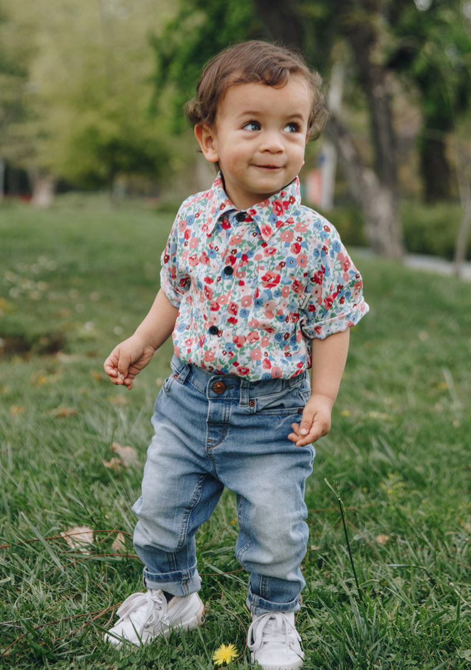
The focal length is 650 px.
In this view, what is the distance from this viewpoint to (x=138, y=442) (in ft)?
8.82

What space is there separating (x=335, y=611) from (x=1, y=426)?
174cm

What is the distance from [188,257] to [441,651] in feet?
4.03

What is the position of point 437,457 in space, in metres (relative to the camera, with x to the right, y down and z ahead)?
(0.91, 0.55, 2.90)

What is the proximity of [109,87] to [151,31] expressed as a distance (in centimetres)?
1545

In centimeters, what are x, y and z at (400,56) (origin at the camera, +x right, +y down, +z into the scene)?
(296, -500, 1159)

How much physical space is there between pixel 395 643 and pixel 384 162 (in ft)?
37.2

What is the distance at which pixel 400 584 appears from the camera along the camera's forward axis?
6.35 ft

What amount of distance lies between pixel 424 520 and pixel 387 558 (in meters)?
0.28

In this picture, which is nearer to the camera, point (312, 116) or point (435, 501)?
point (312, 116)

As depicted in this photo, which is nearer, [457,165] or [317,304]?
[317,304]

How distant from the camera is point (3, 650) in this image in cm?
160

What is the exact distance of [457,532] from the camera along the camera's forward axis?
2252 mm

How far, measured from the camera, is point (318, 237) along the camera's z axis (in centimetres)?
164

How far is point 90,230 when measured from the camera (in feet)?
36.9

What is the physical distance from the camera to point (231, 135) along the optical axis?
1.59 m

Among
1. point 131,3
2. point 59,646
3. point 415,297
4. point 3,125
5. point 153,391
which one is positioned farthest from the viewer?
point 3,125

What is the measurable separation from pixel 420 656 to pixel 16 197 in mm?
47789

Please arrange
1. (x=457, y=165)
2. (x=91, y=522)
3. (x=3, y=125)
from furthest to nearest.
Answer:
(x=3, y=125) > (x=457, y=165) > (x=91, y=522)

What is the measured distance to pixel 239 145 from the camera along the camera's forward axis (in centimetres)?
158

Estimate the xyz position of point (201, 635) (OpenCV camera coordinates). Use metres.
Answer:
(-0.09, 0.81, 1.74)

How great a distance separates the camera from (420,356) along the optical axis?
4.77 m

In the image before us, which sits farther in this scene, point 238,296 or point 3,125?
point 3,125
